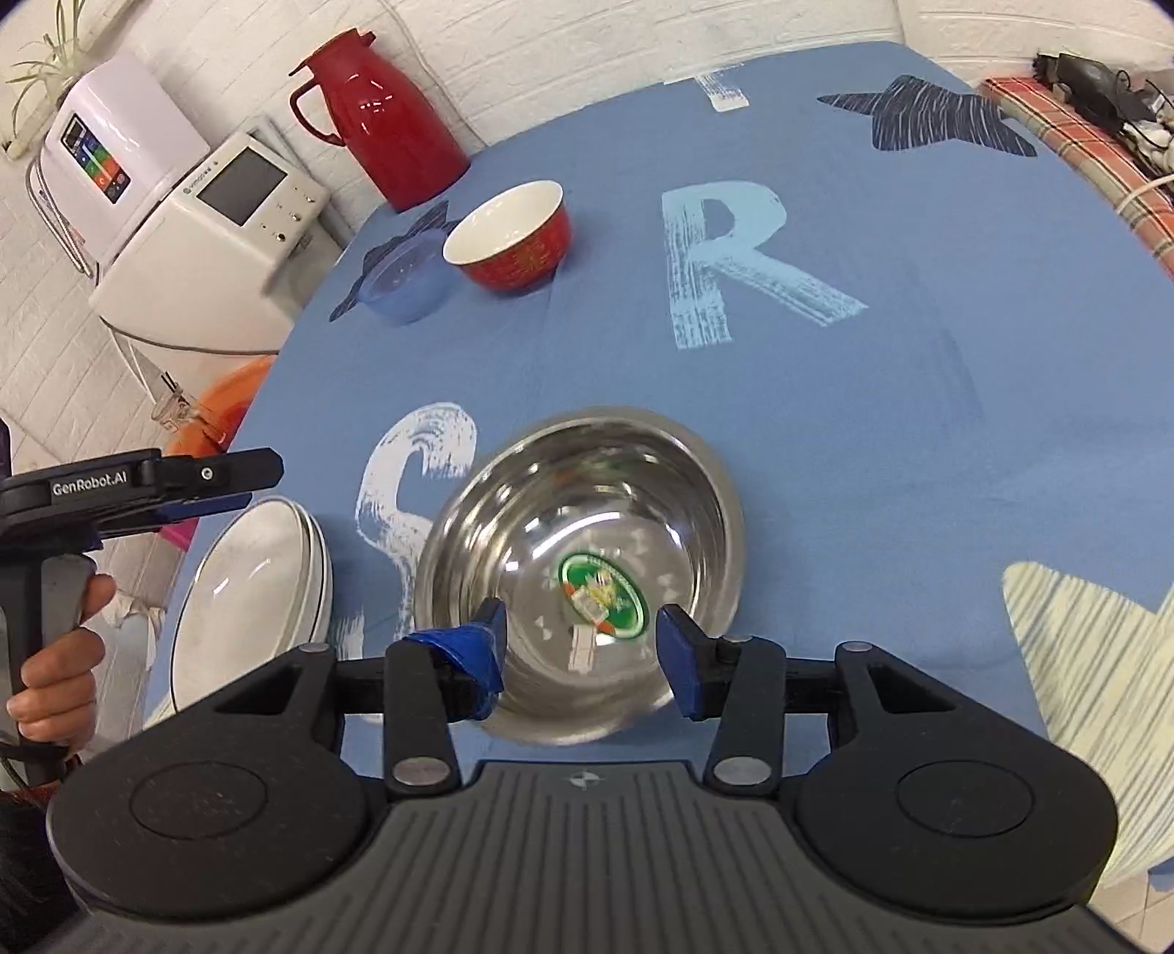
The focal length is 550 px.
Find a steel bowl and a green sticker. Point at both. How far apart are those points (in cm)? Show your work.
Steel bowl: at (609, 514), depth ≈ 26.7 cm
Green sticker: at (596, 588), depth ≈ 25.5 cm
Offset across the image ≈ 3.4 cm
Depth offset = 26.7 - 25.5 = 1.2 cm
Straight-line distance = √(offset across the image² + depth offset²) = √(3.4² + 1.2²) = 3.6 cm
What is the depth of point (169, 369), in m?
0.851
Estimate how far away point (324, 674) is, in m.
0.079
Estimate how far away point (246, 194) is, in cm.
64.9
